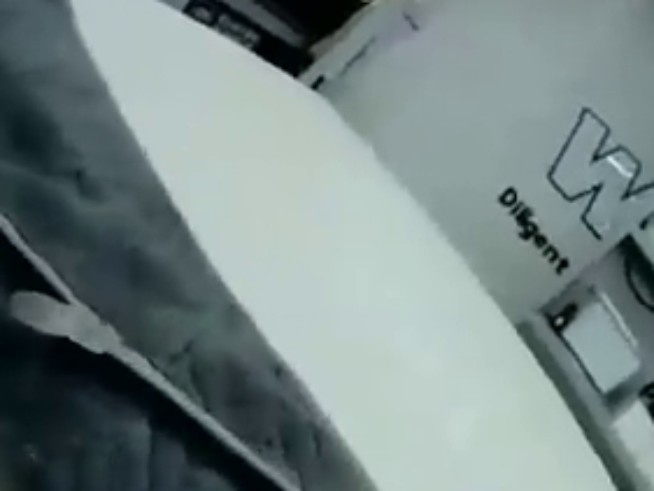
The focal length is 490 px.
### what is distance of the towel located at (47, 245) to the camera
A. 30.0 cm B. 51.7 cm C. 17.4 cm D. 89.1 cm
C

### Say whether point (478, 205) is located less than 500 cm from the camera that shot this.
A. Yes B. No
A

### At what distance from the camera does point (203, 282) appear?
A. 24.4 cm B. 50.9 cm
A

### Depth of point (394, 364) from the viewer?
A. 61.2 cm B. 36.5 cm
B

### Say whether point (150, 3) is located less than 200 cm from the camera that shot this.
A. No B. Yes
B

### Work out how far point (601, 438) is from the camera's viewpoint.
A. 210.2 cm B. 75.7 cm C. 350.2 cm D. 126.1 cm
A

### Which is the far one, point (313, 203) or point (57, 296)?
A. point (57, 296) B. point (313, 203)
B

